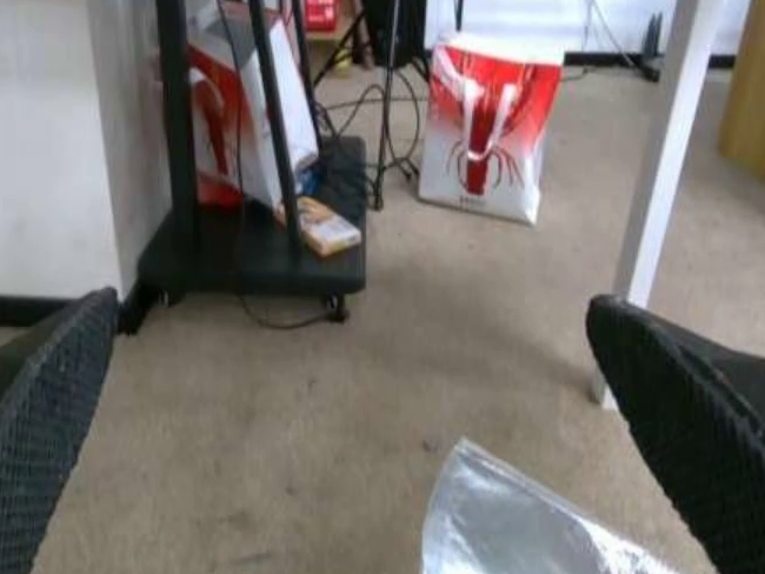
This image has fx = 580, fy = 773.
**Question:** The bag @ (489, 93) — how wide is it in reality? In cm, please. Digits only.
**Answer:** 27.1

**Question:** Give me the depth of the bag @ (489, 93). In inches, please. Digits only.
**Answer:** 52.7

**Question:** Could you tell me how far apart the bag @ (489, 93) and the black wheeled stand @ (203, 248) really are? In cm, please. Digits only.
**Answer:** 72.4

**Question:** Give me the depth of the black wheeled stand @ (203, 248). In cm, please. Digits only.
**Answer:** 111.5

